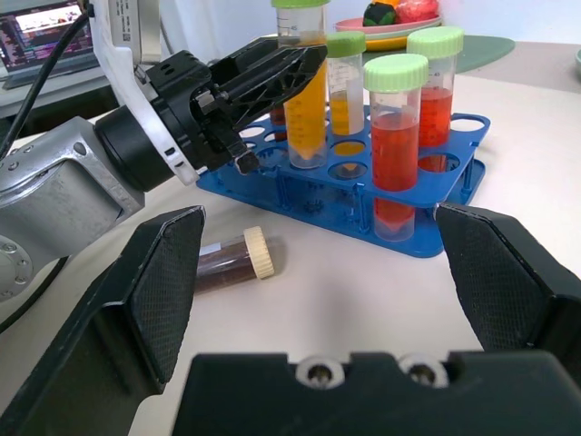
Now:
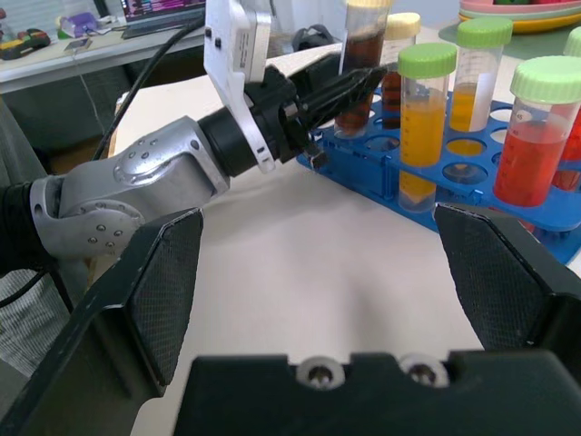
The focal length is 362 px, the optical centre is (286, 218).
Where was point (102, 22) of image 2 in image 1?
out of view
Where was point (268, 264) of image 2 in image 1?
hidden
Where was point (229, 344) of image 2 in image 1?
hidden
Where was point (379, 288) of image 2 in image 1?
[287, 295]
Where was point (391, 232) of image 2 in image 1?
[295, 239]
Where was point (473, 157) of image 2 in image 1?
[356, 156]
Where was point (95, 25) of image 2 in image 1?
out of view
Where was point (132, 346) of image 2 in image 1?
on the gripper
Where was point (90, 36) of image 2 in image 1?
out of view
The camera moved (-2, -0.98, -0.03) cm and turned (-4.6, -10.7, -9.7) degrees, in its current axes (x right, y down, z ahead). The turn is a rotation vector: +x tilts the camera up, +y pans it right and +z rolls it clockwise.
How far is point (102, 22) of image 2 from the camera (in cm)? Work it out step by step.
Same point in image 1: out of view, so can't triangulate
Depth by eye ≈ 143.4 cm
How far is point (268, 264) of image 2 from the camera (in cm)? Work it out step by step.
Same point in image 1: hidden, so can't triangulate
Depth by eye ≈ 22.9 cm
